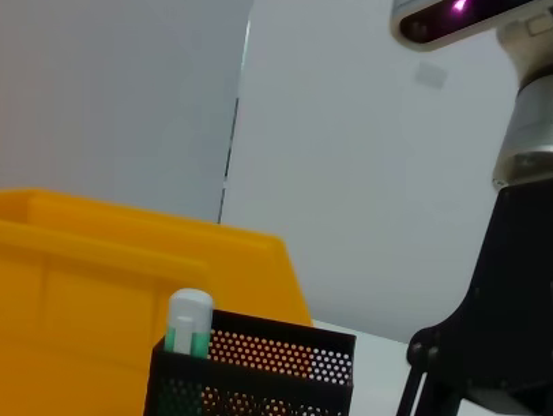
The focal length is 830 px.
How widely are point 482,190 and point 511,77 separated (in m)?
0.114

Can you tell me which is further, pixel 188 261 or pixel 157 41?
pixel 157 41

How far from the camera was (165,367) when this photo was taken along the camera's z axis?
279 millimetres

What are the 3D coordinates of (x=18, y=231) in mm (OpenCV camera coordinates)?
(-132, 12, 425)

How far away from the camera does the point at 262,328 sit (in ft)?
1.156

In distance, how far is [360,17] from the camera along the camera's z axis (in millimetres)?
858

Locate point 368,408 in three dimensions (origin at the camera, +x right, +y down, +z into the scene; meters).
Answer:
(0.066, 0.144, 0.593)

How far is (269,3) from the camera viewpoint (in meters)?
0.882

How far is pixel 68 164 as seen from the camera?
657 millimetres

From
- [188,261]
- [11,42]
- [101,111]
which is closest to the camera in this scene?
[188,261]

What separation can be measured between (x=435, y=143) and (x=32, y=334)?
52.1 cm

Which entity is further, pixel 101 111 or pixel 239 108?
pixel 239 108

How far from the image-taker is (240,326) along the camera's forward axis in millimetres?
353

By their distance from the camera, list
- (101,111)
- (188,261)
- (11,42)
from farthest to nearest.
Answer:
(101,111) > (11,42) > (188,261)

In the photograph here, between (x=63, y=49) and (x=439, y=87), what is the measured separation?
1.274ft

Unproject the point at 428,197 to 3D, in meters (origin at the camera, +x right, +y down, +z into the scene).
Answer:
(0.156, -0.011, 0.851)

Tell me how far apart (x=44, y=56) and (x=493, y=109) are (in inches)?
17.44

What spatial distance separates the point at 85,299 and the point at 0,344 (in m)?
0.056

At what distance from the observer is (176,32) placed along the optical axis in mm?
765

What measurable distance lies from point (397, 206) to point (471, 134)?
0.104m

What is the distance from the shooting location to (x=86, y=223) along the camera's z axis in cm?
55.9

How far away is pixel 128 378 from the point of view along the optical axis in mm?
421

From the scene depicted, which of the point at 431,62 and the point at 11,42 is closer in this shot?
the point at 11,42
